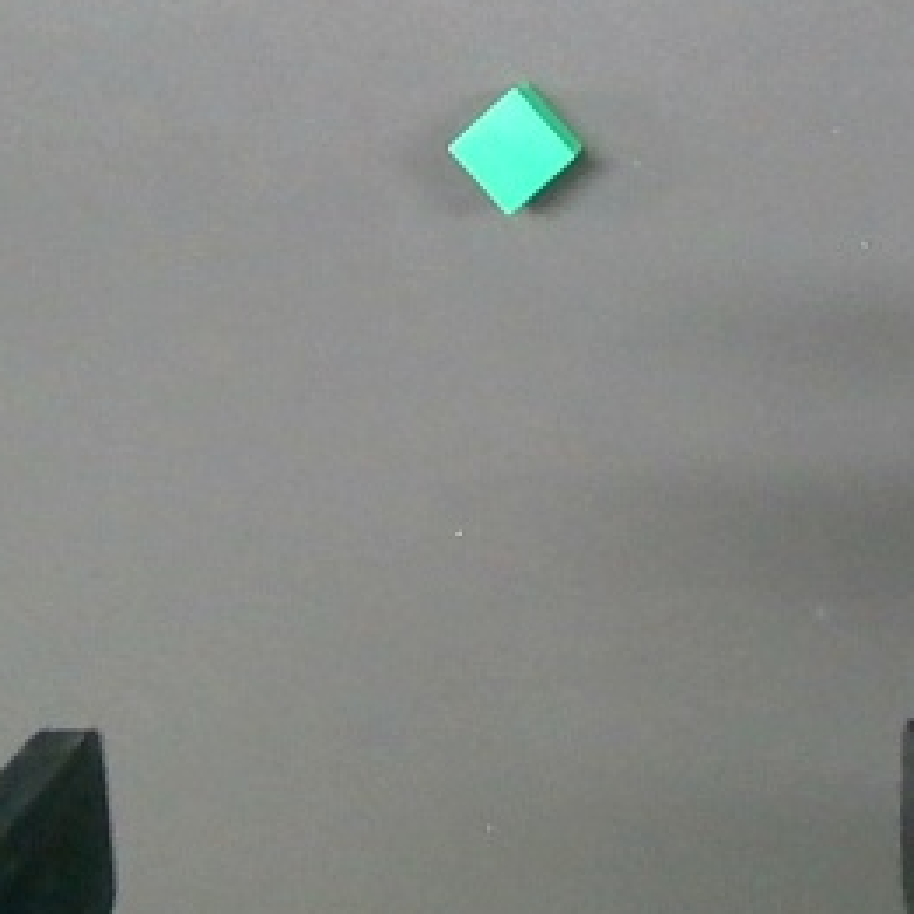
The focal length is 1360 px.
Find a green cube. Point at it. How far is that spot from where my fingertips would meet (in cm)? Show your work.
Where the fingertips would meet: at (510, 815), depth ≈ 16.4 cm
Green cube: at (520, 145), depth ≈ 51.5 cm
Ahead = object depth - fingertip depth = 51.5 - 16.4 = 35.1 cm
Right of the fingertips ≈ -1.8 cm
Down from the fingertips ≈ -12.2 cm
Total distance = √(ahead² + right² + down²) = √(35.1² + (-1.8)² + (-12.2)²) = 37.2 cm
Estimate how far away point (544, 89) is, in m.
0.541
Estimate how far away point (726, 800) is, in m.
0.608
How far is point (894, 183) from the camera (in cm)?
53.9
